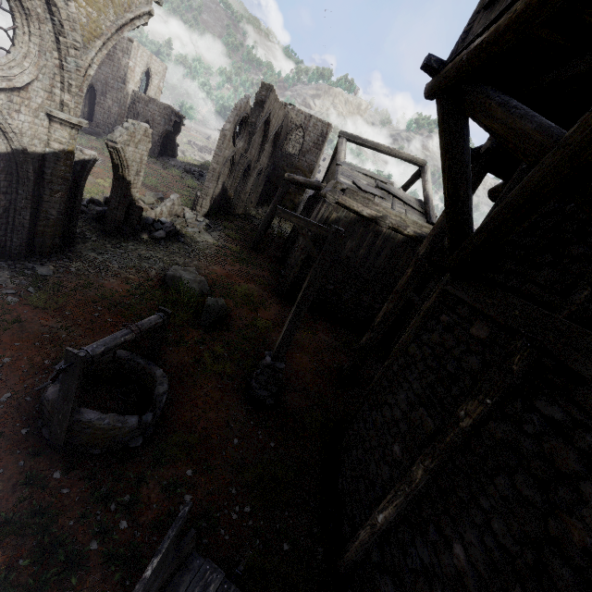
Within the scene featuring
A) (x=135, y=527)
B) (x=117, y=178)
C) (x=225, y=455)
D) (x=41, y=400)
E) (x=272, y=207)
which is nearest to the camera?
(x=135, y=527)

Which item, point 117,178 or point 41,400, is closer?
point 41,400

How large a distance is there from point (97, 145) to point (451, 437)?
1358 inches

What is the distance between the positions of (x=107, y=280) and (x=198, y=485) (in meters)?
7.05

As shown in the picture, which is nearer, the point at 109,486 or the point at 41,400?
the point at 109,486

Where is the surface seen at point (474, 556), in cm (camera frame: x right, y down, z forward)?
(197, 286, 326)

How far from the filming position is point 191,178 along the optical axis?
3023 centimetres

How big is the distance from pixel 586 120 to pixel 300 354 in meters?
8.82

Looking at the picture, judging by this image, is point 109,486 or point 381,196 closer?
point 109,486

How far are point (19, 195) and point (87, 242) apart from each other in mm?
3140

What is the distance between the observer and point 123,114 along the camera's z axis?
114 feet

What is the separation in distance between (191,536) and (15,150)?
31.0 ft

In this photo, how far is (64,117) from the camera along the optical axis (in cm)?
786

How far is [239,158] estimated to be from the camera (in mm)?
21672

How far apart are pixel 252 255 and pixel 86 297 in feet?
31.9

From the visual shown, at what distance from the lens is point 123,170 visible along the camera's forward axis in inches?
440

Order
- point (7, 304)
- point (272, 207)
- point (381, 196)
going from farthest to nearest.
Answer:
point (272, 207) → point (381, 196) → point (7, 304)

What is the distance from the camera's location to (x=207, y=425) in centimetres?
650

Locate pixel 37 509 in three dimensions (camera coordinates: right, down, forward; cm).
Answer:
(-362, 299, 415)

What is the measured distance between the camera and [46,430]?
495cm

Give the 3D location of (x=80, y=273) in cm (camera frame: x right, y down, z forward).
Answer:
(-672, -70, 920)

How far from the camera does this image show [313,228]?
6387 mm

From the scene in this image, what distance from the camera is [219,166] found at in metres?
19.1
